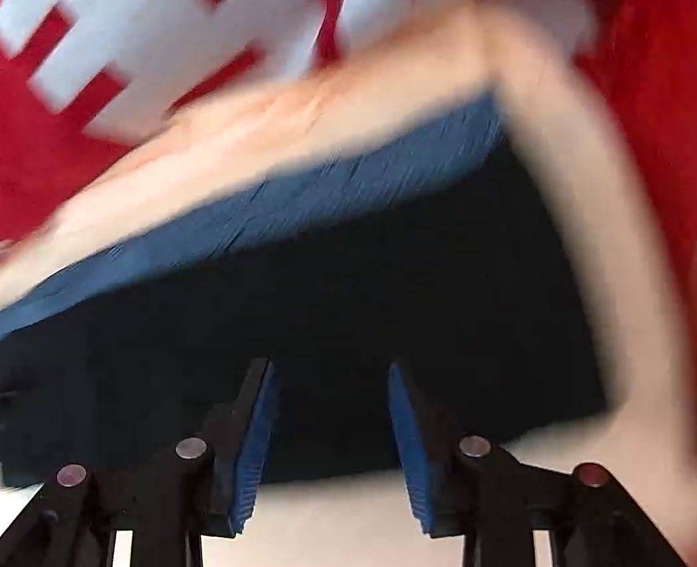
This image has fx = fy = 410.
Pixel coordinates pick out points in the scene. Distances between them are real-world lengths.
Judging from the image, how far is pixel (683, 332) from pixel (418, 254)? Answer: 5.3 in
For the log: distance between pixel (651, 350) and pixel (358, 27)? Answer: 8.3 in
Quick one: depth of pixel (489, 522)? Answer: 2.3 in
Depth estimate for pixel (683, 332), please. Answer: 5.4 in
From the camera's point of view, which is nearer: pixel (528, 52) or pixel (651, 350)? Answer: pixel (651, 350)
